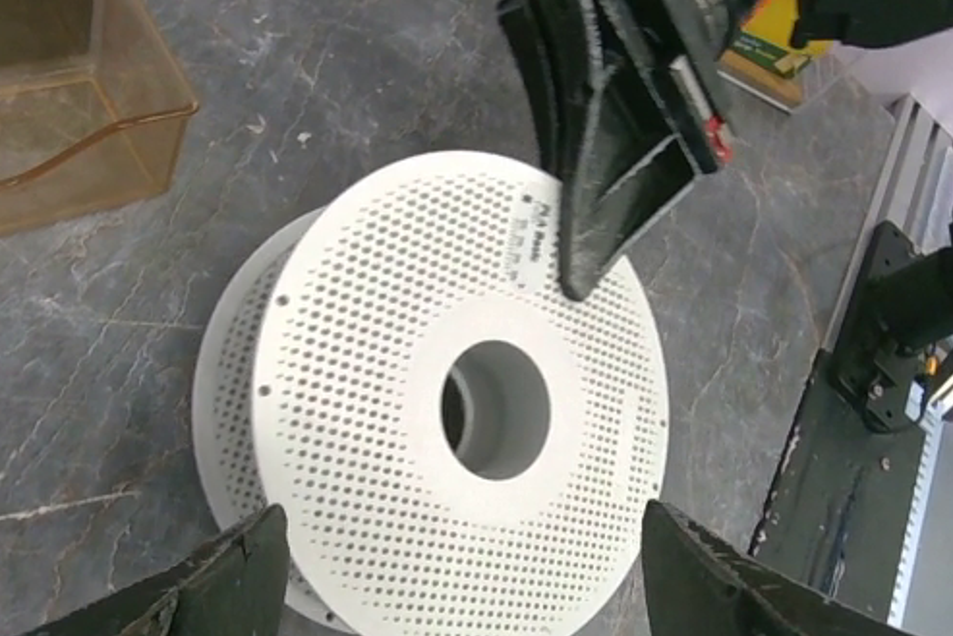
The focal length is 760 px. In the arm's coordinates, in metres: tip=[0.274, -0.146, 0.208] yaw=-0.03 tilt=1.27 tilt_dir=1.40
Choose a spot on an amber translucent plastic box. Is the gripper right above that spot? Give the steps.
Amber translucent plastic box: at (12, 105)
Spot straight below the gripper: (323, 604)
Gap right in the picture ≈ -0.140 m
Gap up in the picture ≈ 0.224 m
Picture right, in the arm's axes = (cos(yaw), sin(yaw)) = (cos(-0.03), sin(-0.03)) = (1.000, -0.030)
Picture up, in the arm's axes = (-sin(yaw), cos(yaw)) = (0.030, 1.000)
Move = gap right * picture right + gap up * picture up = -0.140 * (1.000, -0.030) + 0.224 * (0.030, 1.000) = (-0.133, 0.228) m
Goal = tip + move = (0.274, -0.146) + (-0.133, 0.228) = (0.141, 0.082) m
Length of the move = sqrt((-0.133)^2 + 0.228^2) = 0.264 m
Lined up (within 0.02 m)? 0.264 >= 0.02, so no
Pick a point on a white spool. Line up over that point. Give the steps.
White spool: at (464, 530)
Spot straight below the gripper: (323, 604)
Gap right in the picture ≈ 0.053 m
Gap up in the picture ≈ 0.031 m
Picture right, in the arm's axes = (cos(yaw), sin(yaw)) = (cos(-0.03), sin(-0.03)) = (1.000, -0.030)
Picture up, in the arm's axes = (-sin(yaw), cos(yaw)) = (0.030, 1.000)
Move = gap right * picture right + gap up * picture up = 0.053 * (1.000, -0.030) + 0.031 * (0.030, 1.000) = (0.054, 0.029) m
Goal = tip + move = (0.274, -0.146) + (0.054, 0.029) = (0.328, -0.117) m
Length of the move = sqrt(0.054^2 + 0.029^2) = 0.061 m
Already lined up (within 0.02 m)? 0.061 >= 0.02, so no
